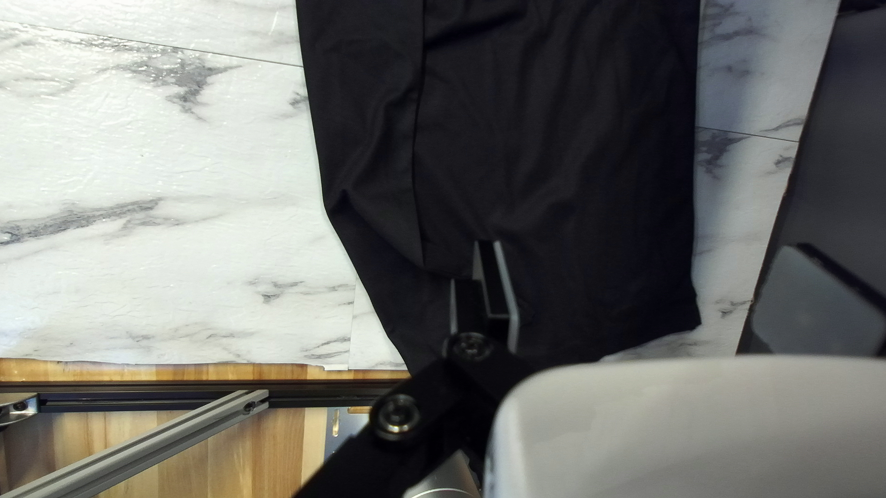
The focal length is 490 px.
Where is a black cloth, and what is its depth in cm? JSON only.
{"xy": [503, 108], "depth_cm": 44.7}
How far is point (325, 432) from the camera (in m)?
0.498
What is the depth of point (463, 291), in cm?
13.3
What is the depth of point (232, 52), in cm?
39.1
